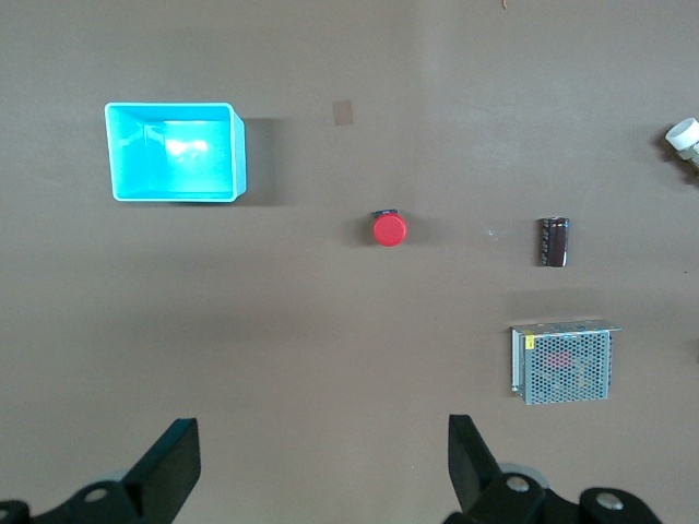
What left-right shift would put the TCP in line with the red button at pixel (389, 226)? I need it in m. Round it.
0.05 metres right
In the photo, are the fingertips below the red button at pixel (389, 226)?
yes
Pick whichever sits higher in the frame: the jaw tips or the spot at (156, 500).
the jaw tips
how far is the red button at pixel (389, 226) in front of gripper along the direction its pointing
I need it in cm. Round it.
33 centimetres
